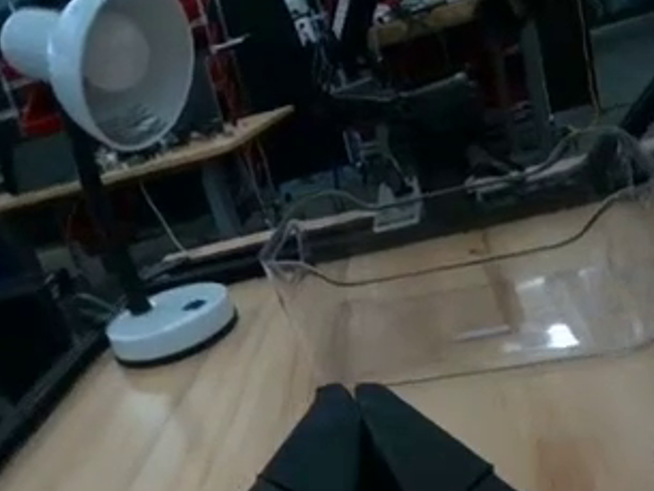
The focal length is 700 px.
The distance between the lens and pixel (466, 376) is 464 millimetres.
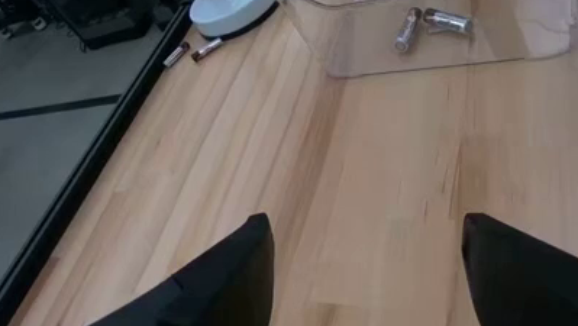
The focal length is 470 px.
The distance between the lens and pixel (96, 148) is 542 millimetres.
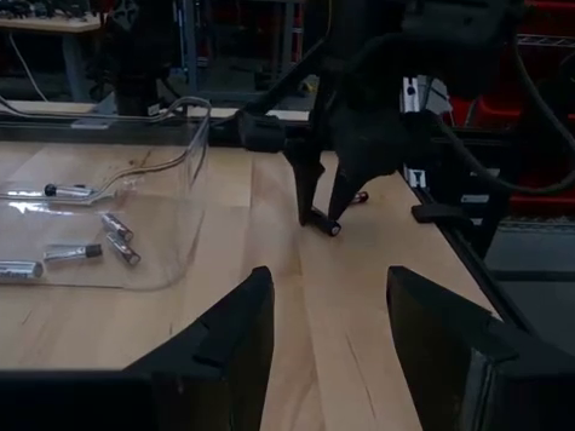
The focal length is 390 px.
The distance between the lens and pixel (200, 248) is 353 millimetres.
